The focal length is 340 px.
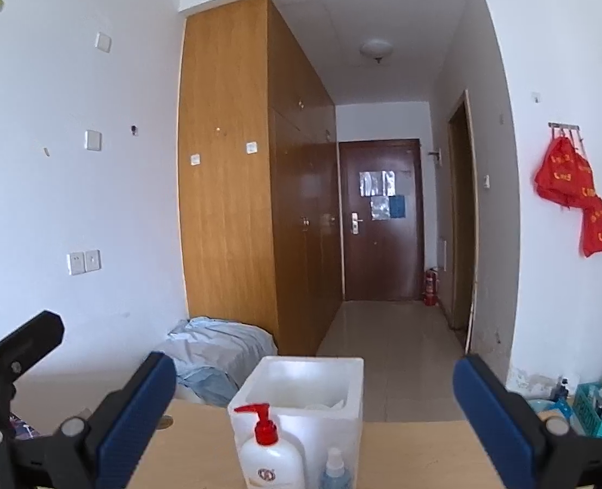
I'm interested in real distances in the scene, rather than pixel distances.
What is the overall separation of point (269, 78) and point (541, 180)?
4.959ft

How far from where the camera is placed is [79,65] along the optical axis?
1.066m

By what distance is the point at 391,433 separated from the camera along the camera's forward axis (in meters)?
0.532

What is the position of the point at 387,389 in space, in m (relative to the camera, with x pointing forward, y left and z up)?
(1.998, -0.568, -0.950)

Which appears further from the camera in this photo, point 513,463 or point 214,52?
point 214,52

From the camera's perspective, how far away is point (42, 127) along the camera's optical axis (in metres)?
0.946

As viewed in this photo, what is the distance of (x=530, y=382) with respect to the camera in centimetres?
137.2

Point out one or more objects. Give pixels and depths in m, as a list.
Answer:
- pump bottle (272, 474): 0.330 m

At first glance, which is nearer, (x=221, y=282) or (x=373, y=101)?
(x=221, y=282)

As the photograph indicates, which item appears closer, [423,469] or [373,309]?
[423,469]

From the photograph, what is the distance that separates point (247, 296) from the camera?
1842mm

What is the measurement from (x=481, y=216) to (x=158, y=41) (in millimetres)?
2323

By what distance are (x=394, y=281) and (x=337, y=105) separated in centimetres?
238.5

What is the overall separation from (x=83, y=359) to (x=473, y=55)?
273.6 centimetres

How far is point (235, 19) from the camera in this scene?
170.2 cm

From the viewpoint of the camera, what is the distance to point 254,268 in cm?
181.6

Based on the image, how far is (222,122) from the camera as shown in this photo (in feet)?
5.835

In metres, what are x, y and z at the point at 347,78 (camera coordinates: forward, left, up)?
(3.135, -0.466, 1.732)
